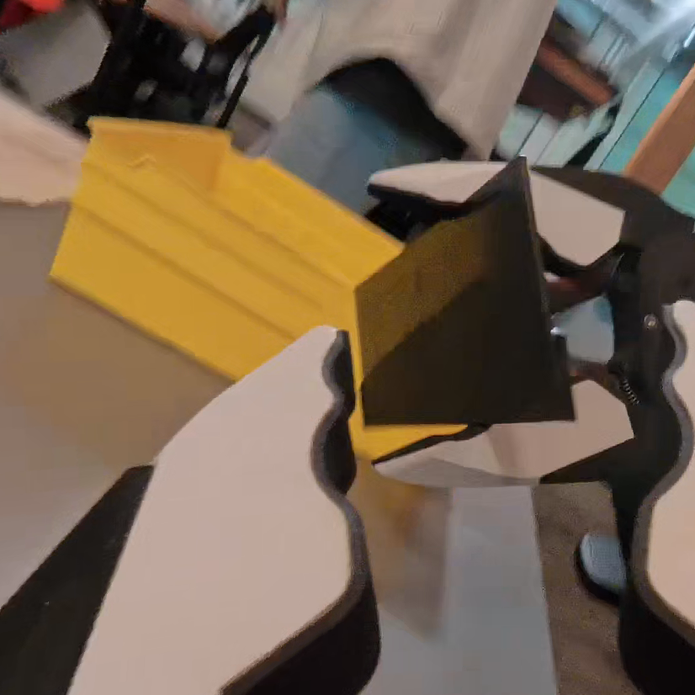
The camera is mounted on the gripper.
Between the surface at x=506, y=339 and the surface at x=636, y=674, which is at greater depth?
The surface at x=506, y=339
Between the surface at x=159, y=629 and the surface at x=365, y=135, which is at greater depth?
The surface at x=365, y=135
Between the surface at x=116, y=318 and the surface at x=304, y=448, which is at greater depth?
The surface at x=116, y=318
